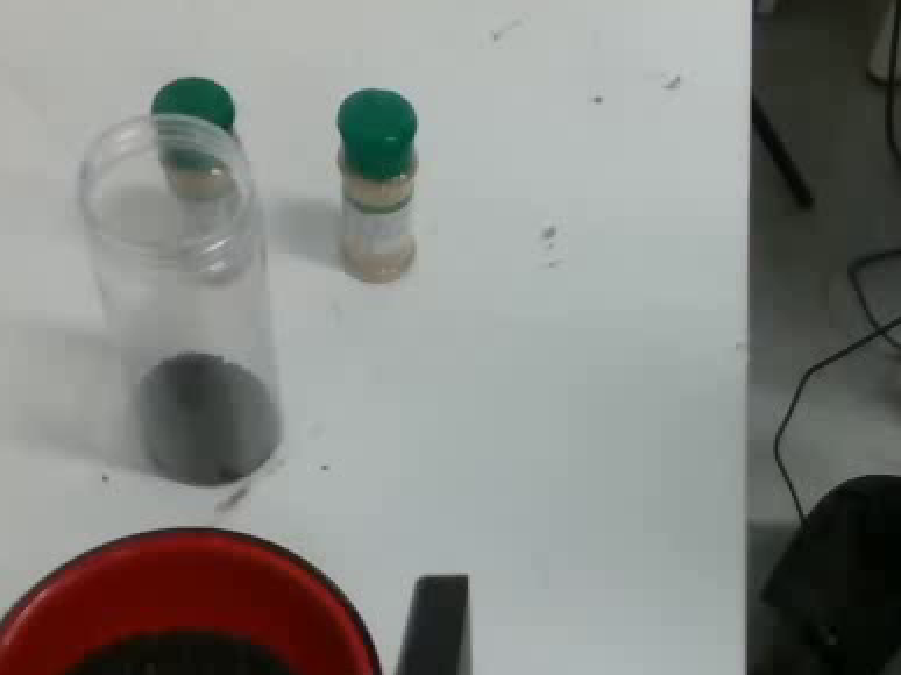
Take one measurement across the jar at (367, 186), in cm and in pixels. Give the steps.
True size ≈ 3.2 cm
Edges: (343, 186), (413, 186)
Apparent size = 413 − 343 = 70 px
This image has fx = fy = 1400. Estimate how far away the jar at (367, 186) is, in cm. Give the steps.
Depth = focal length × true size ÷ apparent size = 1400 × 3.2 ÷ 70 = 64.0 cm
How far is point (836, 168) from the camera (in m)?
1.52
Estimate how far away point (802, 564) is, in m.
1.19
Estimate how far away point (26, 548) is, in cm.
62.5
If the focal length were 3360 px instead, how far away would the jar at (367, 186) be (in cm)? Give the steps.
Depth = focal length × true size ÷ apparent size = 3360 × 3.2 ÷ 70 = 153.6 cm
